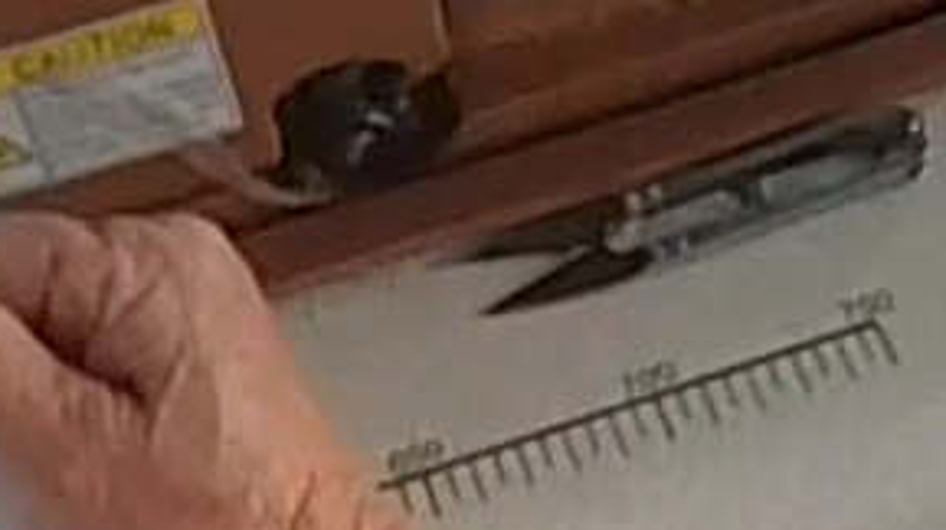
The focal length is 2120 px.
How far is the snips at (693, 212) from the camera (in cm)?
46.8
